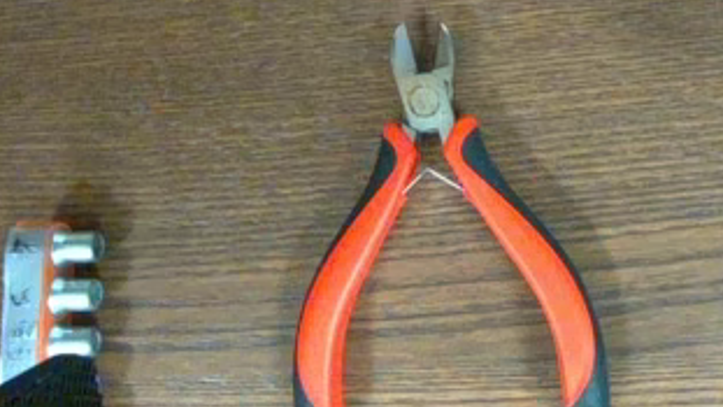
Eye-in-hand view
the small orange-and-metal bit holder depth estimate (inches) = 8.3
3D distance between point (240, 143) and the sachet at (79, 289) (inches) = not found
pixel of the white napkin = no white napkin visible
